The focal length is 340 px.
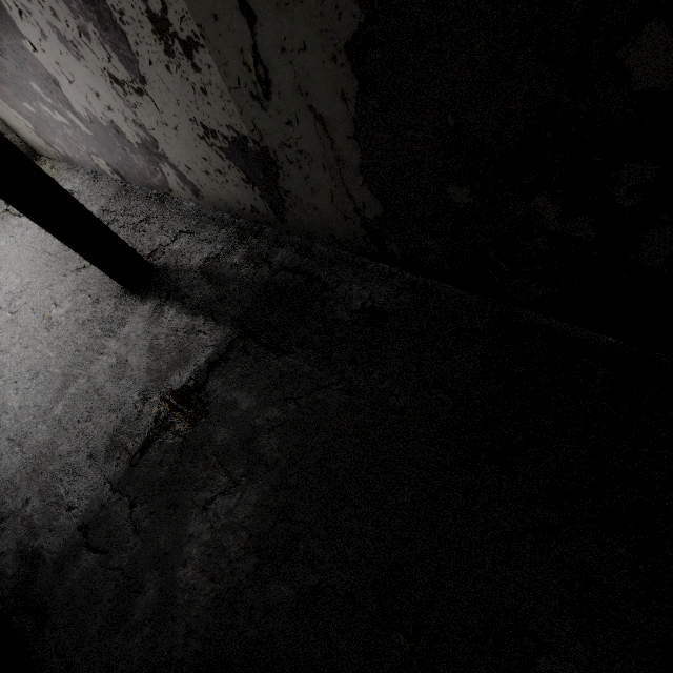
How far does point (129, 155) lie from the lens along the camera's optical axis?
6.08 metres

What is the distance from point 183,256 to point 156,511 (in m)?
3.94

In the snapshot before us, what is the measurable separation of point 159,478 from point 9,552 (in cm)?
207

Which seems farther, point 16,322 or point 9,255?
point 9,255

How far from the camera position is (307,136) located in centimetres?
342

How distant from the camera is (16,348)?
5.77 meters

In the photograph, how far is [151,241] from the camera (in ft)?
20.3

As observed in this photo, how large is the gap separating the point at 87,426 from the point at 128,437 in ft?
2.51

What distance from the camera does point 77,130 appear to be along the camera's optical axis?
640cm

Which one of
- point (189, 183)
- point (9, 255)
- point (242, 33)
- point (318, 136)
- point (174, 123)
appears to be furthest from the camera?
point (9, 255)

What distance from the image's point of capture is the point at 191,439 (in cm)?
421

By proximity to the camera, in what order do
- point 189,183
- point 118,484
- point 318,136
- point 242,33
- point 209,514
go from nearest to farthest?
point 242,33, point 318,136, point 209,514, point 118,484, point 189,183

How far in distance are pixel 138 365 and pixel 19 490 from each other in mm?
2142

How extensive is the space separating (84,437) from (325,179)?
4665 millimetres

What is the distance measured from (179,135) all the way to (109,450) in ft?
14.3

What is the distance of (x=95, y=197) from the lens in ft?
24.2

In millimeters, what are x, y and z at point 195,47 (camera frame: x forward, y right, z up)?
(3217, -1352, 2759)

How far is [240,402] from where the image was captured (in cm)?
428

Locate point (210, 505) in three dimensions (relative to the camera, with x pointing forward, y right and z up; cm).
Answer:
(379, -142, -190)

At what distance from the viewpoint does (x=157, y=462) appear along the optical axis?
419 centimetres

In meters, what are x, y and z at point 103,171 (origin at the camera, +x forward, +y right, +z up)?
(7.59, -5.26, 3.71)

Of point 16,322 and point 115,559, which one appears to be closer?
point 115,559

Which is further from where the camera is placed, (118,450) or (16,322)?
(16,322)
